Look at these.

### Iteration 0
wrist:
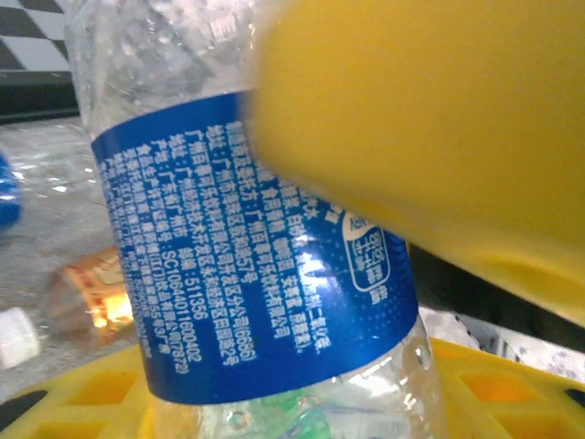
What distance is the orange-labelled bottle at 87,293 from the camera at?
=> 21.0 cm
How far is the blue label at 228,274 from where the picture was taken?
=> 5.2 cm

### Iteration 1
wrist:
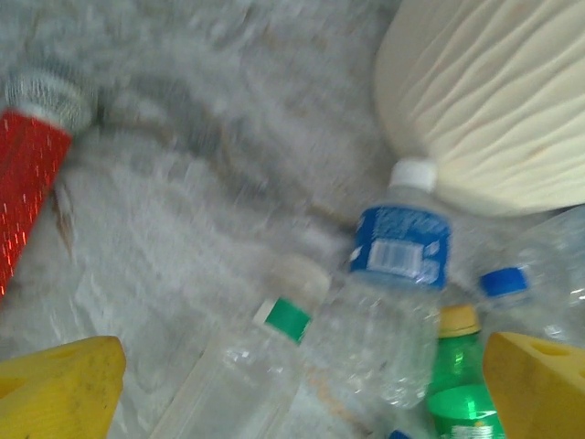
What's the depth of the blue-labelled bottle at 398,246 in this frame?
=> 22.3 cm

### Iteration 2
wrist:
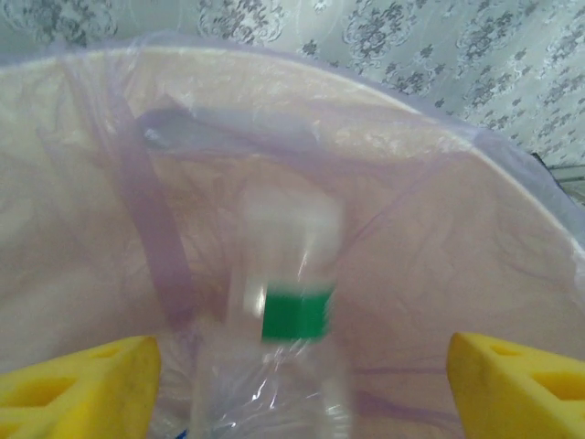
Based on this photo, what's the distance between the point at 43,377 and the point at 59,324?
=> 15.7 cm
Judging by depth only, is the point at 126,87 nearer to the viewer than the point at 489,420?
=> No
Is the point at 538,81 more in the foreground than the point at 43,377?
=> No
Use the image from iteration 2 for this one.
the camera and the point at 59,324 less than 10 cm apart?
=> No

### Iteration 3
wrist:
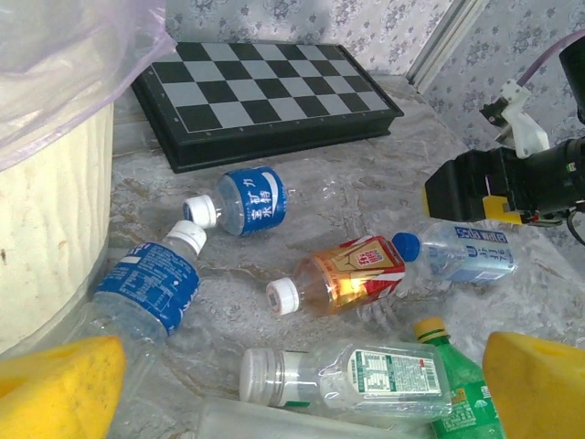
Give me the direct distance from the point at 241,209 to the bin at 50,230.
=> 17.4 cm
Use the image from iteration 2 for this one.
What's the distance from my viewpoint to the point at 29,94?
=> 10.9 cm
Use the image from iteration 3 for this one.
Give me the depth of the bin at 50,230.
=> 16.2 cm
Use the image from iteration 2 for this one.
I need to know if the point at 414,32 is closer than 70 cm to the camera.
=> Yes
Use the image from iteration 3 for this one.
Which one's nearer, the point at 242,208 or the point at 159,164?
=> The point at 242,208
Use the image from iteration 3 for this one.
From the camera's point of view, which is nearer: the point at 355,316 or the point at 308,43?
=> The point at 355,316
